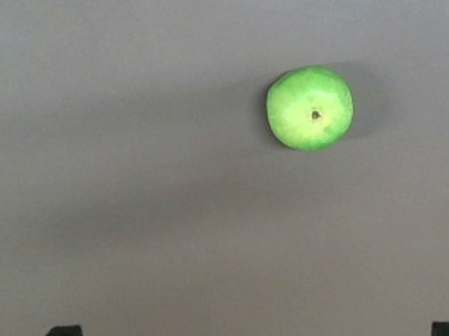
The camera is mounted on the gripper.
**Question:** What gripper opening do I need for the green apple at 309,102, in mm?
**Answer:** 76 millimeters

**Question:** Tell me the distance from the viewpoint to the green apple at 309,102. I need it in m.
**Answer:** 0.511 meters

